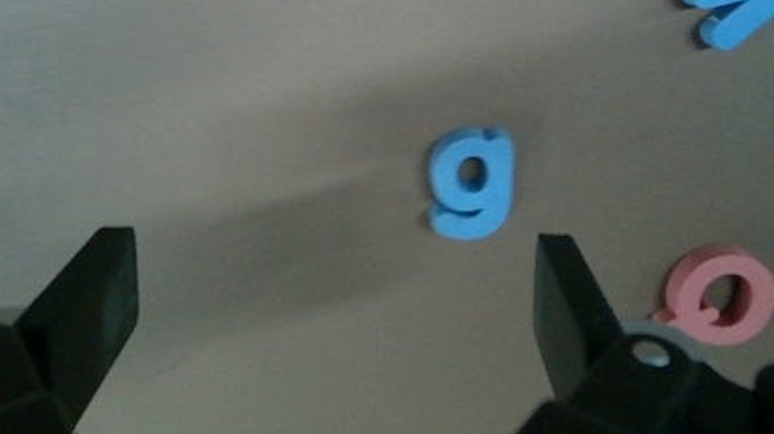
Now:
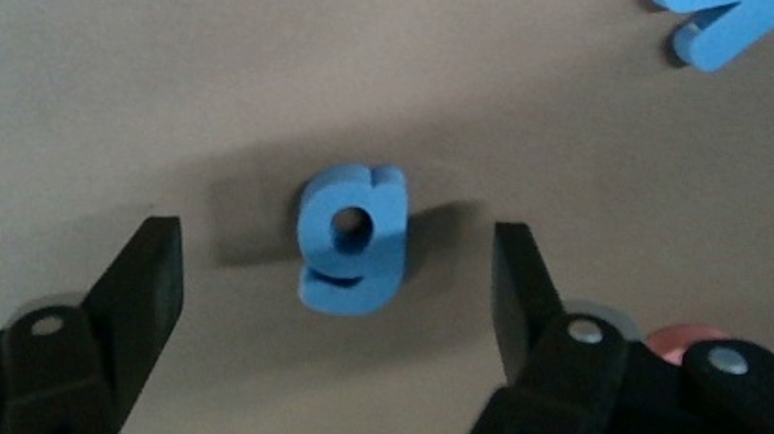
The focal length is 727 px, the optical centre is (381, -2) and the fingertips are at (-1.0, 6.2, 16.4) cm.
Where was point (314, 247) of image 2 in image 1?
[444, 189]
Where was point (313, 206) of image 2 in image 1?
[443, 158]
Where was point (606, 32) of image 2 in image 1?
[649, 24]
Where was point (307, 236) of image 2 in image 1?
[439, 180]
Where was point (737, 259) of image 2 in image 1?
[752, 192]
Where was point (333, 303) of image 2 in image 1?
[460, 231]
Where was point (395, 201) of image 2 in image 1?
[503, 151]
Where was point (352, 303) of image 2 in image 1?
[475, 230]
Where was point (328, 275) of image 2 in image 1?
[455, 209]
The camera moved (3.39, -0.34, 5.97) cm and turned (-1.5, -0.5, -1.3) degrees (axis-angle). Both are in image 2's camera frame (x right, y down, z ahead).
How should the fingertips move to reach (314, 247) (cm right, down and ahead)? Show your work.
Match in image 1: (444, 189)
Lens distortion: small
With the camera's turn undone = (444, 189) rotated by (1.5, 0.5, 1.3) degrees = (446, 170)
Shift in x = 446 − 314 = 132 px
Pixels from centre = 446 − 381 = 65 px
Depth = (focal length × move right − pixels from centre × move ahead) ÷ shift = (727 × 3.39 − 65 × 5.97) ÷ 132 = (2464.53 − 388.05) ÷ 132 = 2076.48 ÷ 132 = 15.7 cm
Right of the camera = (x − centre x) × depth ÷ focal length = (314 − 381) × 15.7 ÷ 727 = -1.4 cm
Down from the camera = (y − centre y) × depth ÷ focal length = (247 − (-2)) × 15.7 ÷ 727 = 5.4 cm
From the fingertips = (right, down, depth) − fingertips = (-1.4, 5.4, 15.7) − (-1.0, 6.2, 16.4) = (-0.4, -0.8, -0.7) cm
Would the fingertips close on that exact spot? yes
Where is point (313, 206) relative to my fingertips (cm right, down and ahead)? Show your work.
Match in image 1: (443, 158)
Lens distortion: small
With the camera's turn undone = (443, 158) rotated by (1.5, 0.5, 1.3) degrees = (446, 140)
Shift in x = 446 − 313 = 133 px
Pixels from centre = 446 − 381 = 65 px
Depth = (focal length × move right − pixels from centre × move ahead) ÷ shift = (727 × 3.39 − 65 × 5.97) ÷ 133 = (2464.53 − 388.05) ÷ 133 = 2076.48 ÷ 133 = 15.6 cm
Right of the camera = (x − centre x) × depth ÷ focal length = (313 − 381) × 15.6 ÷ 727 = -1.5 cm
Down from the camera = (y − centre y) × depth ÷ focal length = (206 − (-2)) × 15.6 ÷ 727 = 4.5 cm
From the fingertips = (right, down, depth) − fingertips = (-1.5, 4.5, 15.6) − (-1.0, 6.2, 16.4) = (-0.5, -1.7, -0.8) cm
Would the fingertips close on that exact spot? no
